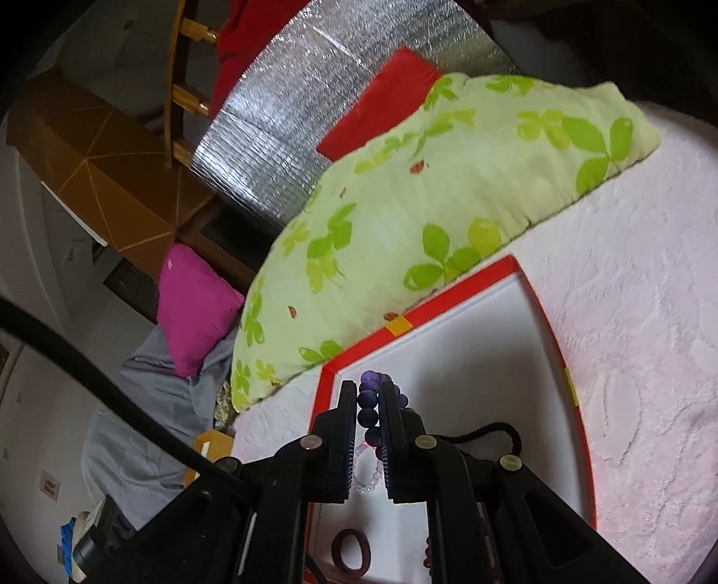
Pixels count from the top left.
the spot at pixel [209, 352] camera distance	0.797m
sensor-to-spot at pixel [175, 377] distance	0.755m
range to the spot at pixel [248, 438]	0.506m
estimated depth of the spot at pixel [183, 370]	0.766m
depth reading for the spot at pixel [346, 278]	0.330m
deeper of the spot at pixel [162, 423] and the spot at pixel [429, 409]	The spot at pixel [162, 423]
